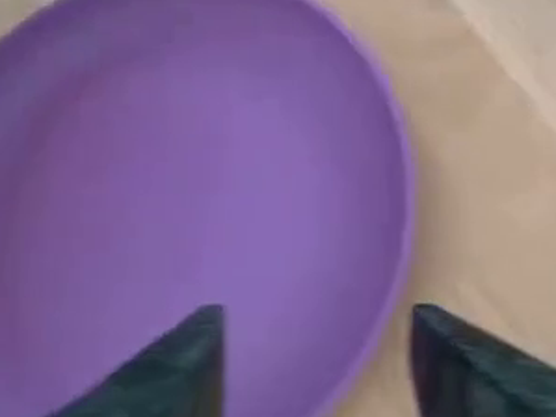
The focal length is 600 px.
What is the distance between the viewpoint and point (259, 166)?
224 millimetres

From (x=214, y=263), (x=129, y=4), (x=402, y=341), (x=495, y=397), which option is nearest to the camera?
(x=495, y=397)

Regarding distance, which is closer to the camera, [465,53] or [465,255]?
[465,255]

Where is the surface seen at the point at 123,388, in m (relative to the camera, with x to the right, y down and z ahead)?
(-0.019, 0.022, 0.072)

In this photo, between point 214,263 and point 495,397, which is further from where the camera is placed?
point 214,263

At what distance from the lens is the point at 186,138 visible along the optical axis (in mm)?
233

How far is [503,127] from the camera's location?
0.211 m

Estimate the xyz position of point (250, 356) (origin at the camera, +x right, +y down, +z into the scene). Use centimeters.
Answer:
(-0.9, 5.0, 20.2)

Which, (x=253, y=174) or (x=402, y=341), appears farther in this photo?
(x=253, y=174)

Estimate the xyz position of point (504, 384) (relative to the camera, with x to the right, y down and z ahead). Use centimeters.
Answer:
(2.8, 2.2, 7.4)

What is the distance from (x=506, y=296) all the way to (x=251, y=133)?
0.106 meters

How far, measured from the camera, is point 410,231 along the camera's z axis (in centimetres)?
18.1

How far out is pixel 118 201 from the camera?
23.0 centimetres

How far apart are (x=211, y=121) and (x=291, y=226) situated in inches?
2.08

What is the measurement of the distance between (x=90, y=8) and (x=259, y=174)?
0.316 feet

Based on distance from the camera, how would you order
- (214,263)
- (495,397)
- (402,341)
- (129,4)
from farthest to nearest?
(129,4) > (214,263) > (402,341) > (495,397)

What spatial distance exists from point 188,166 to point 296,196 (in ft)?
0.145

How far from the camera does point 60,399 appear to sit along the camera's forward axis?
0.683ft

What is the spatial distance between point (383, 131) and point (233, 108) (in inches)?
2.44

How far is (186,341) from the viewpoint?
88 mm

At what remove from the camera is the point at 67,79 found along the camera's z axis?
0.802 ft

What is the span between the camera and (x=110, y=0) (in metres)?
0.239

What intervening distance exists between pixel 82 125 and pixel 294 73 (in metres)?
0.088
